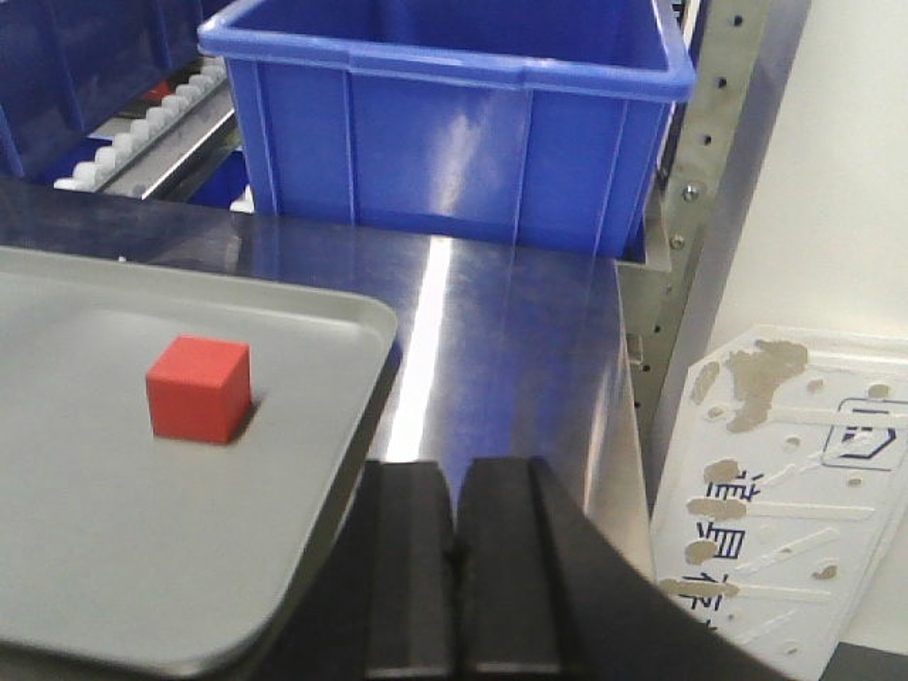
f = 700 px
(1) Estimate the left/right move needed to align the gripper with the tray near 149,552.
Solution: Just about 11.8 centimetres to the left.
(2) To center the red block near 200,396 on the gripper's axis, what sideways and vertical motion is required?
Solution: It's 11.2 centimetres to the left and 7.7 centimetres down in the gripper's frame.
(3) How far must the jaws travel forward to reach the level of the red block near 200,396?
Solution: About 18.3 centimetres along the axis.
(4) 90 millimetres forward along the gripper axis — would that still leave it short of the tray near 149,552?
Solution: Yes.
